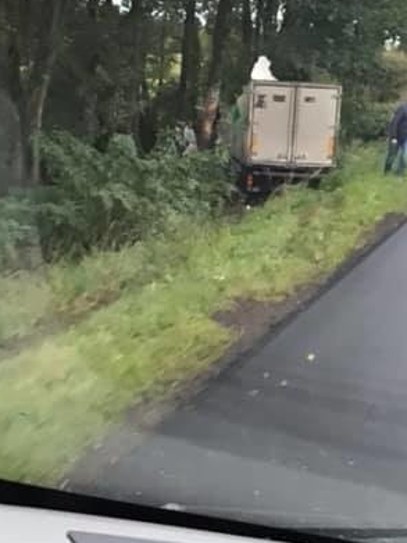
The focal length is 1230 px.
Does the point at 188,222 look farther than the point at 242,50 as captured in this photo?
Yes

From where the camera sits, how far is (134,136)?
741 cm

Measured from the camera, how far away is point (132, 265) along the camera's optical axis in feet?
23.5

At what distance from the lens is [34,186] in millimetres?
6968

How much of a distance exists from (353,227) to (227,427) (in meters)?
4.89

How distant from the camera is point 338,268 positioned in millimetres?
8516

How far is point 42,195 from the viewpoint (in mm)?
7103

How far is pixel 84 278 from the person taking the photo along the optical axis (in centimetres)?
634

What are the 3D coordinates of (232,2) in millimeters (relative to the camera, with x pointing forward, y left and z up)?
(6734, -158, 1449)

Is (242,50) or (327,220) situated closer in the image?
(242,50)

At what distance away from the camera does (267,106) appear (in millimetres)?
6935

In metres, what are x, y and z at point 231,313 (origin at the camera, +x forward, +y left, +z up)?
(7.17, -0.16, -0.24)

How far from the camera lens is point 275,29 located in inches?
273

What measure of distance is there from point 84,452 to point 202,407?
1.07 metres

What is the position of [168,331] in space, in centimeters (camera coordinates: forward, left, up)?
(634, 18, -31)

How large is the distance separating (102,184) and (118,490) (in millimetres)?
4074

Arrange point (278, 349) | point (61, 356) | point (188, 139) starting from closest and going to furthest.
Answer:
1. point (61, 356)
2. point (278, 349)
3. point (188, 139)

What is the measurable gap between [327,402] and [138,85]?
284 cm

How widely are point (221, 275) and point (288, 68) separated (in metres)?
1.41

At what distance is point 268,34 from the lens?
6.86m

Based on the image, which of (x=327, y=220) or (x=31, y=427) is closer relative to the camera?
(x=31, y=427)

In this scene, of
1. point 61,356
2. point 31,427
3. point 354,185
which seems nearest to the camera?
point 31,427

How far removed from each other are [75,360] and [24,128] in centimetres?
214
